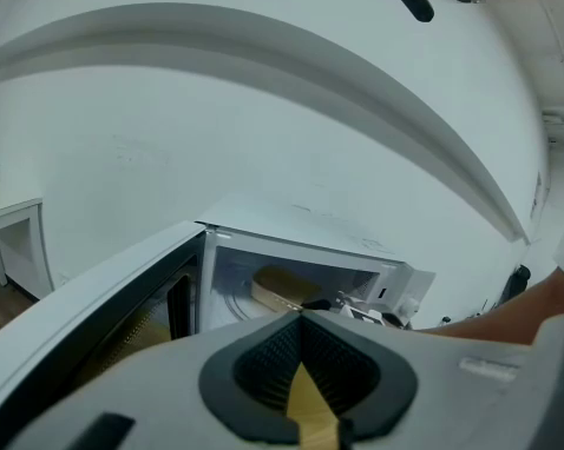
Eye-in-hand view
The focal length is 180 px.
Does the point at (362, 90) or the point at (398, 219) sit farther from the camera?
Farther: the point at (398, 219)

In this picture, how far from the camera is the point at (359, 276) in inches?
Close to 13.2 inches.

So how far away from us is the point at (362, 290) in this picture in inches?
It's roughly 12.5 inches from the lens.

